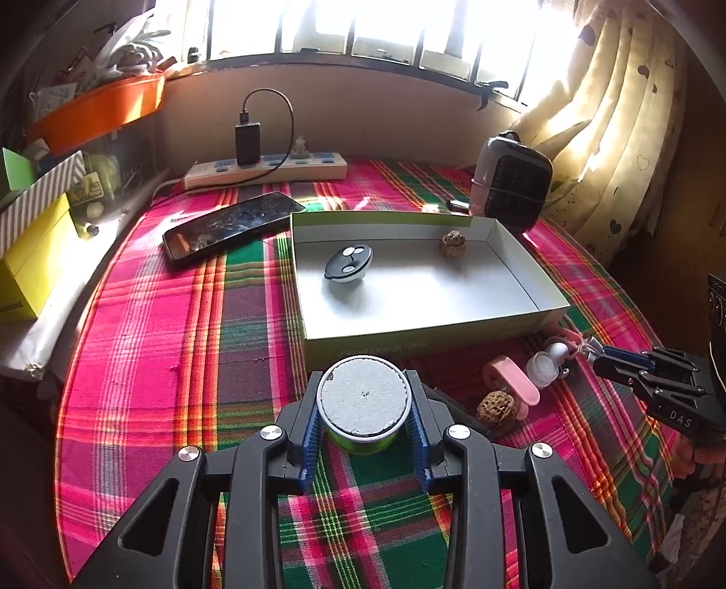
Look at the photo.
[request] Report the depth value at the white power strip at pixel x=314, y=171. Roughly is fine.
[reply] 15 in
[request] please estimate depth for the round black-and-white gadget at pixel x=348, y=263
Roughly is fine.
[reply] 9 in
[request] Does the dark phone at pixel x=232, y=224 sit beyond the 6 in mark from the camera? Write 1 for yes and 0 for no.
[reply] 1
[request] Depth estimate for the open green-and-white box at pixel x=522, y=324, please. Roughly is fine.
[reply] 8 in
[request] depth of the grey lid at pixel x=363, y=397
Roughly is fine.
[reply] 4 in
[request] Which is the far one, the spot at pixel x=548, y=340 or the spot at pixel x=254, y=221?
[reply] The spot at pixel x=254, y=221
